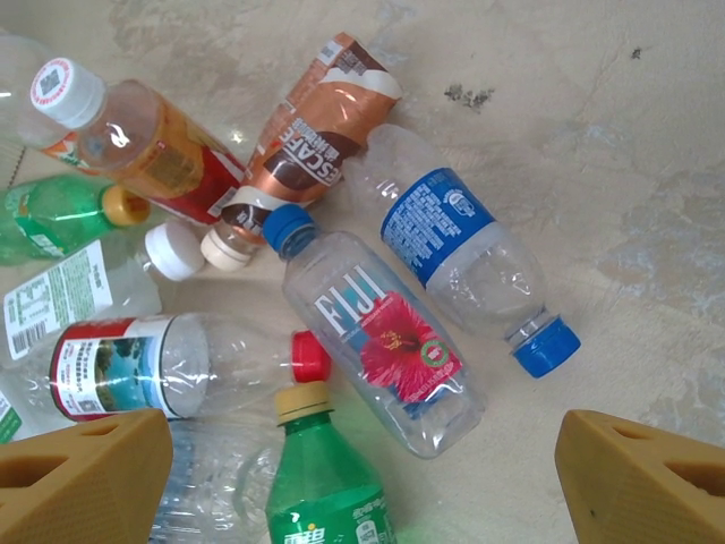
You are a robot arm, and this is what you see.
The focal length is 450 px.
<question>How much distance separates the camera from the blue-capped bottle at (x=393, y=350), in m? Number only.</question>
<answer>0.214</answer>
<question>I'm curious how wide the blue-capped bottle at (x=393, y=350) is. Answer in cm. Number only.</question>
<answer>5.2</answer>
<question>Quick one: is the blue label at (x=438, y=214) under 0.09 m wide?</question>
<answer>yes</answer>
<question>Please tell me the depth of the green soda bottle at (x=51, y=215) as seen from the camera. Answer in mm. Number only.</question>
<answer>311</answer>
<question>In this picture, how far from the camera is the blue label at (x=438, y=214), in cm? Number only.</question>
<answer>22.5</answer>
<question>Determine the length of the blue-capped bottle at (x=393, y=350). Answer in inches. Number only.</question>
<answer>6.4</answer>
